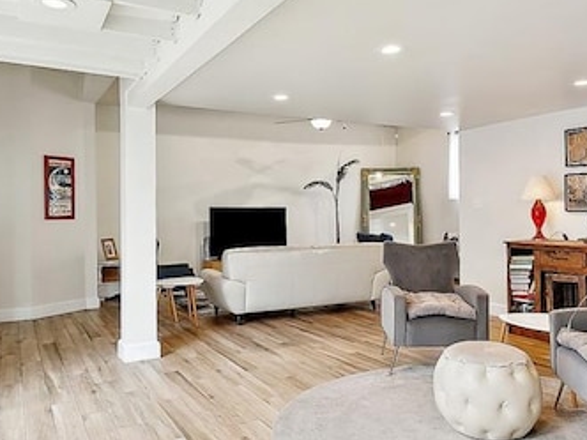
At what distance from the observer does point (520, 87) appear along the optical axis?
4.31m

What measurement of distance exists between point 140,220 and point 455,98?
2.98m

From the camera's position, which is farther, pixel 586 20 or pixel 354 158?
pixel 354 158

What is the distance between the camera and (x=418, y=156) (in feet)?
29.4

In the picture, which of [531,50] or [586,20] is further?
[531,50]

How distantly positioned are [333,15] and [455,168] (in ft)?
20.0

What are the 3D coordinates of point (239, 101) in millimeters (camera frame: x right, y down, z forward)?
(-500, -1106, 4891)

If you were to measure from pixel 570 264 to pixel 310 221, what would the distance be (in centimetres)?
449

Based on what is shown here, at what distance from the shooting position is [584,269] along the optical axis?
15.0 ft

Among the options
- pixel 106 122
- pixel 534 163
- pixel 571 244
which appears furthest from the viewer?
pixel 106 122

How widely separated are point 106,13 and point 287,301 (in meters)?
3.57

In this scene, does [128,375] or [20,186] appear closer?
[128,375]

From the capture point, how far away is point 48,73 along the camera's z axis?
592 centimetres

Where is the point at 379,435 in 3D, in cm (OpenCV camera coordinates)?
(46, 116, 277)

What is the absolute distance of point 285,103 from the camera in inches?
196

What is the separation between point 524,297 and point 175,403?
370 centimetres

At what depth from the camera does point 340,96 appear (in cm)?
471

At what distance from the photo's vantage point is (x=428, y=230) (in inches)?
346

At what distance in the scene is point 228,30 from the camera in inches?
101

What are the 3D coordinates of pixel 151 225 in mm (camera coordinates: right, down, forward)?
(-1198, 47, 4412)

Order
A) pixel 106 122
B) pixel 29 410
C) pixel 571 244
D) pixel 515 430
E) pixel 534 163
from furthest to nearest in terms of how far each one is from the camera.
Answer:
pixel 106 122 > pixel 534 163 > pixel 571 244 > pixel 29 410 > pixel 515 430

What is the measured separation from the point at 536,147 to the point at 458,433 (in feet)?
12.4

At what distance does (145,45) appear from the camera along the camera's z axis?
350cm
